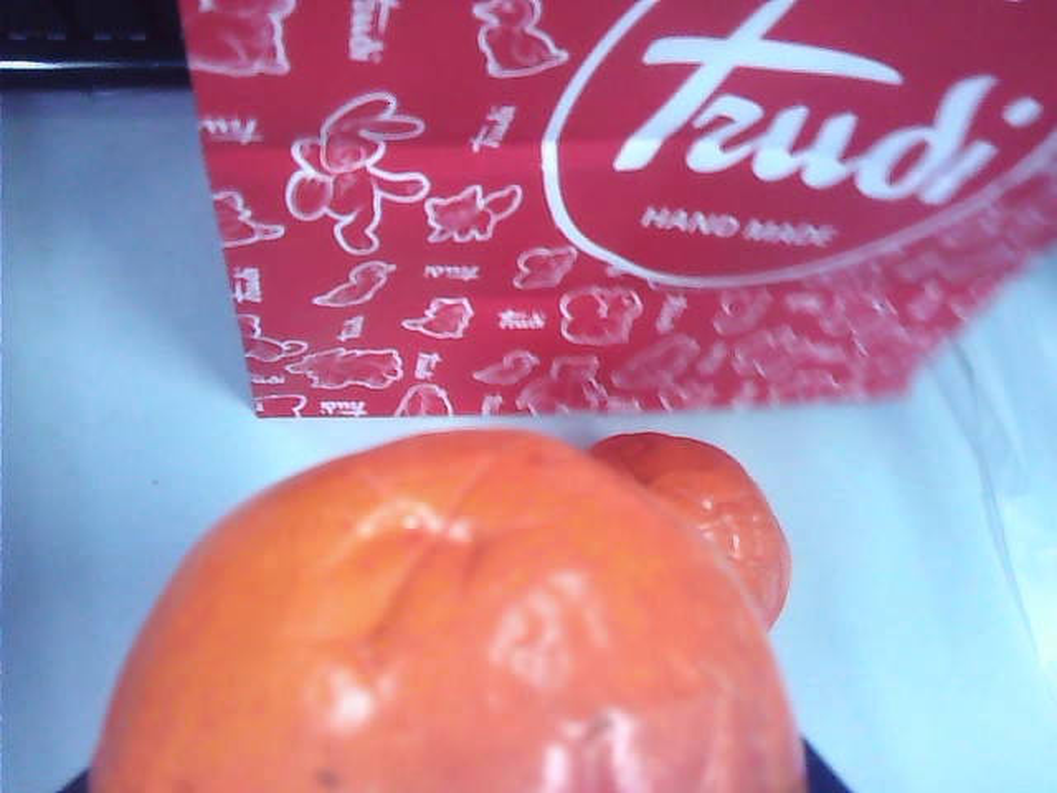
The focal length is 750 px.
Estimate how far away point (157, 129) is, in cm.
26.0
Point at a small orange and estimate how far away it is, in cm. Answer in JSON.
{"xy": [710, 504], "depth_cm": 21.4}
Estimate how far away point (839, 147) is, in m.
0.16
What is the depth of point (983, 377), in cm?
33.3
